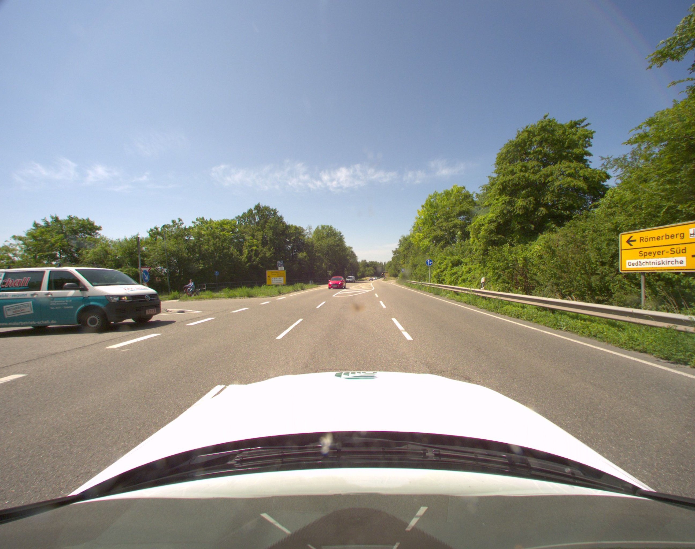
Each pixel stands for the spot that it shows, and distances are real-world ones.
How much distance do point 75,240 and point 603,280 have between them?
48916mm

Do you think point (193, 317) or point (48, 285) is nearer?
point (48, 285)

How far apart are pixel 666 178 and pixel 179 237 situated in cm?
4022

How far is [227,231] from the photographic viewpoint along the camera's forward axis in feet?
133

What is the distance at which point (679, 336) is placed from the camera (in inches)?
168

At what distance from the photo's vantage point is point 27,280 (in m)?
8.83

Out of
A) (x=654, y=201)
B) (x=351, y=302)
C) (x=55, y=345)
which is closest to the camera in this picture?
(x=55, y=345)

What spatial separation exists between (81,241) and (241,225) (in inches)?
810

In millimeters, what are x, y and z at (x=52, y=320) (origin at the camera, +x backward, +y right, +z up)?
(-7350, -8487, -1321)

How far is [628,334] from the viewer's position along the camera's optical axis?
520 centimetres

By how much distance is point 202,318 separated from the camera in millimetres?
9775

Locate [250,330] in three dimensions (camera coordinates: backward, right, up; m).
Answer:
(-7.06, -2.77, -1.56)

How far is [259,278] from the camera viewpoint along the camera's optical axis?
1675 inches

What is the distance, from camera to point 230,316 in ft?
32.9

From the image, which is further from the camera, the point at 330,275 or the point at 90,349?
the point at 330,275

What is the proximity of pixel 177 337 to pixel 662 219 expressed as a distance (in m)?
13.4

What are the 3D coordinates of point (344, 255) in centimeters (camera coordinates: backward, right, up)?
(-7718, -235, 503)

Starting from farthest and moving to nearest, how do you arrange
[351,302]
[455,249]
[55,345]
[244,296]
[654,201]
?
[455,249], [244,296], [351,302], [654,201], [55,345]

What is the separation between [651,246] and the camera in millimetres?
6013

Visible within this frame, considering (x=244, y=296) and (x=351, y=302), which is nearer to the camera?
(x=351, y=302)

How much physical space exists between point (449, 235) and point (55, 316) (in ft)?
98.0

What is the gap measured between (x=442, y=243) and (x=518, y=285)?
17118 millimetres

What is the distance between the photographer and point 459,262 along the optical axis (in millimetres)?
22631
